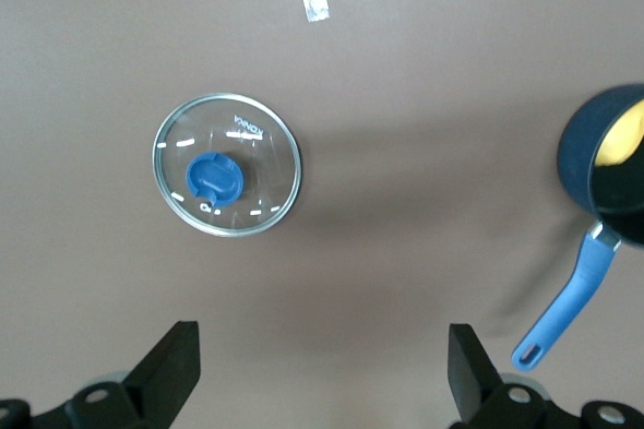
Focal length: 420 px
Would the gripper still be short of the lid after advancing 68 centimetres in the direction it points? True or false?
false
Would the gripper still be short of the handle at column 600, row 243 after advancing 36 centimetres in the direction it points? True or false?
false
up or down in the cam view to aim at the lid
up
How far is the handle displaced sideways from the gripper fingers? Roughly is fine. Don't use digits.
right by twenty-seven centimetres
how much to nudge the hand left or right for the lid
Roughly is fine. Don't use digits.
left by twelve centimetres
